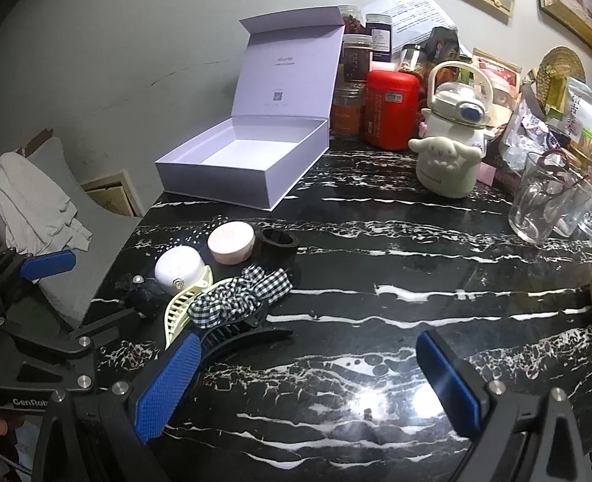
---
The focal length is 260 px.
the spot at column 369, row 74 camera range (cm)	40.3
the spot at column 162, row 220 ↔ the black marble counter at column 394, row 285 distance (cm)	32.3
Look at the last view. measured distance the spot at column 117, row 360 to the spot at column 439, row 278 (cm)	33.3
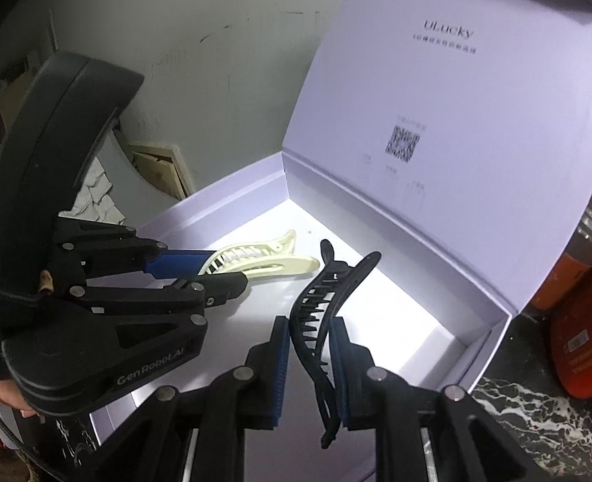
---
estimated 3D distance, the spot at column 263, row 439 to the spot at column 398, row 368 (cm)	9.8
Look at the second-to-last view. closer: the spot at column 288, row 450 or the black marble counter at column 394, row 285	spot at column 288, row 450
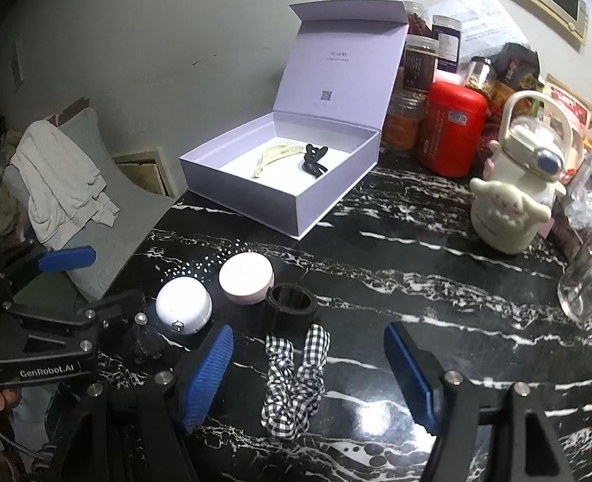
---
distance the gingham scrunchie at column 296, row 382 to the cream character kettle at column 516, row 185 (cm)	27.9
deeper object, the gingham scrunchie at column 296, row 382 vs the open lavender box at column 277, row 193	open lavender box
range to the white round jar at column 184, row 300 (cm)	19.9
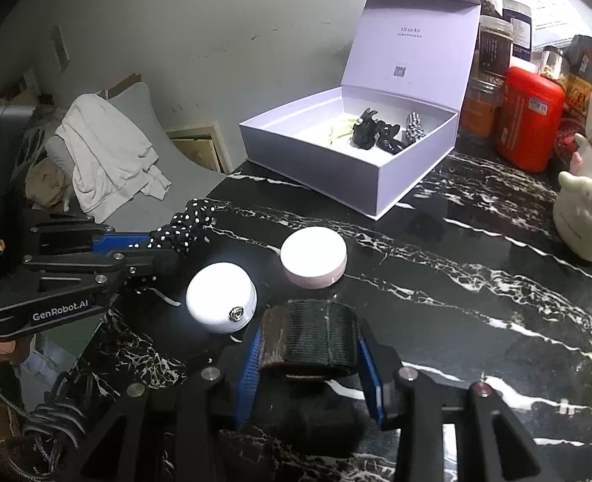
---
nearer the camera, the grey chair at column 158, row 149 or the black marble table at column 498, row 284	black marble table
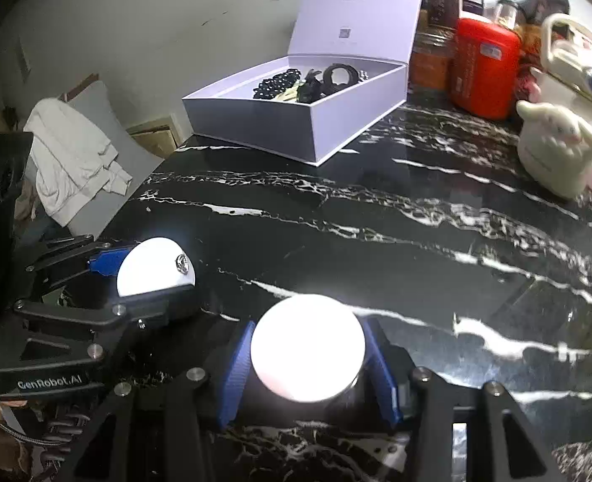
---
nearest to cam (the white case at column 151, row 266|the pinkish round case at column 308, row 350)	pinkish round case
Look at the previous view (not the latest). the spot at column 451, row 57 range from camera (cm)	26.0
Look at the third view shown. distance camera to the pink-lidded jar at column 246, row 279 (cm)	22.7
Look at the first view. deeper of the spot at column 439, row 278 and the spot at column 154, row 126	spot at column 154, row 126
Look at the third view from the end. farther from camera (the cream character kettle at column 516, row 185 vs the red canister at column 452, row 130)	red canister
